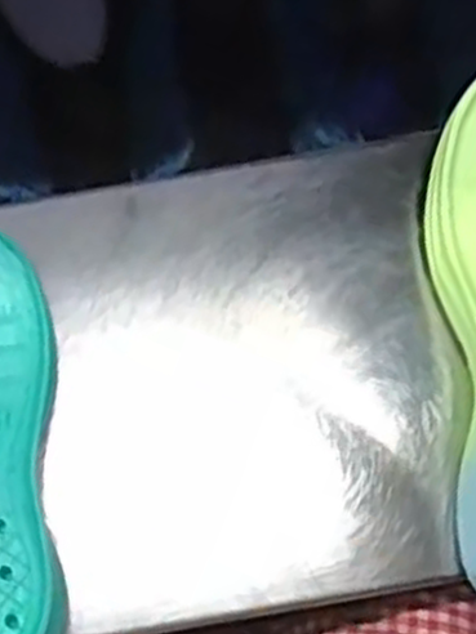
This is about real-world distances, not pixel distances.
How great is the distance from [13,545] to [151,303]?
147 mm

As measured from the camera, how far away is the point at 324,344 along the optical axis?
526 mm

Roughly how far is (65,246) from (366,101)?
251mm

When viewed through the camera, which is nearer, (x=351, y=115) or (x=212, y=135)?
(x=212, y=135)

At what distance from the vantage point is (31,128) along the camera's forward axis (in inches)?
24.23

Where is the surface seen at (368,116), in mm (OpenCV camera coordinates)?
(82, -127, 677)

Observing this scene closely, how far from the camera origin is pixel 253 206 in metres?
0.544

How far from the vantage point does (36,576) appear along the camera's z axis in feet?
1.457

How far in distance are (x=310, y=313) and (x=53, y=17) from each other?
0.803 ft

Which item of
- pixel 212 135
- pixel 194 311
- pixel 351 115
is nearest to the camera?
pixel 194 311

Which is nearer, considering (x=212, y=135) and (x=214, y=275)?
(x=214, y=275)

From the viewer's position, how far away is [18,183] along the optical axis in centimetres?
58.2

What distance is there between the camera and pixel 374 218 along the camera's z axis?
0.554 m

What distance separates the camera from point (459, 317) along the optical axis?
52.0cm

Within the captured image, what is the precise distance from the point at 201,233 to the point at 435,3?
0.251 metres

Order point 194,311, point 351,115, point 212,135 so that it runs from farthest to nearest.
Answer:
point 351,115 → point 212,135 → point 194,311

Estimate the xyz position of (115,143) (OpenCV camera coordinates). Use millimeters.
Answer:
(-76, -105, 615)

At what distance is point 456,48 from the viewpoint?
670 mm

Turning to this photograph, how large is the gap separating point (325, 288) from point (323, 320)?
1.8 centimetres

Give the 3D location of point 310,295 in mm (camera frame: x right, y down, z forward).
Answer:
(37, -10, 533)

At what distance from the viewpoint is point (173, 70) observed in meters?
0.621

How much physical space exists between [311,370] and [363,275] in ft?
0.198
